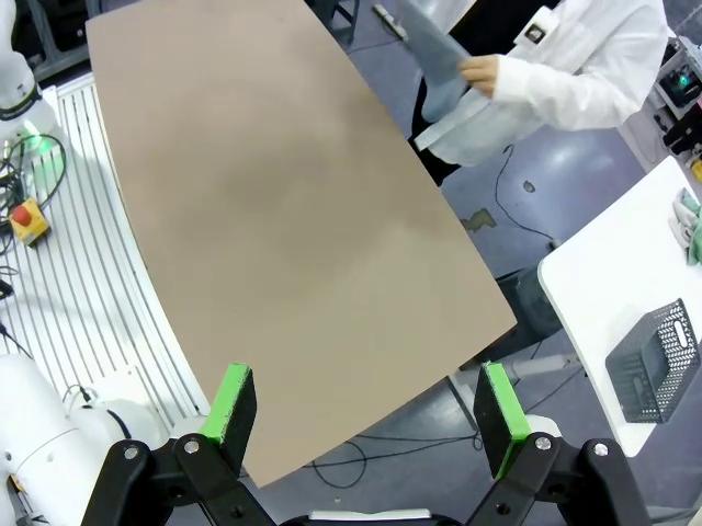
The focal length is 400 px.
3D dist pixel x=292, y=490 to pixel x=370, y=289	106.3 cm
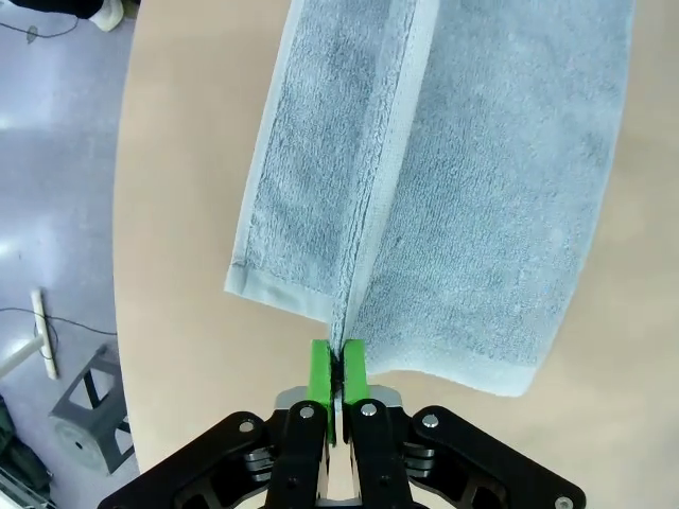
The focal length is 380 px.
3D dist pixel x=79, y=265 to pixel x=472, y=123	156.2 cm
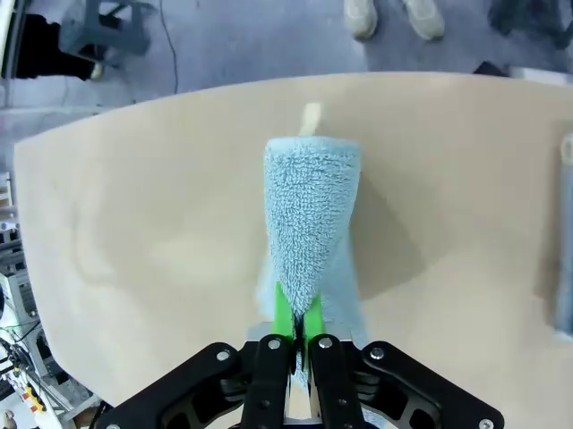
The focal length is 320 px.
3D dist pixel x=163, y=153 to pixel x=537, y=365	48.1 cm
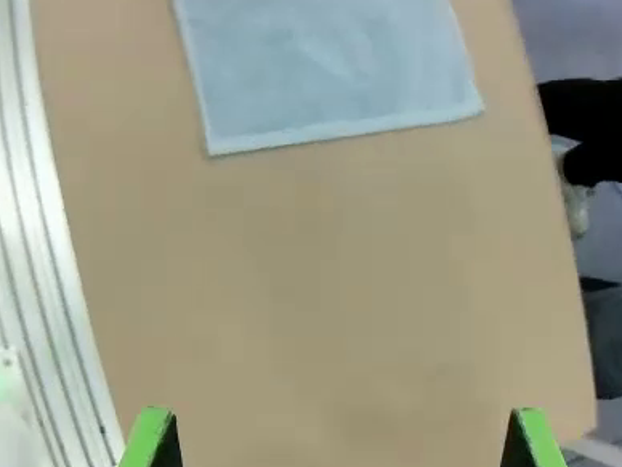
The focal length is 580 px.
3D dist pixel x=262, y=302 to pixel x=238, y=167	14.4 cm
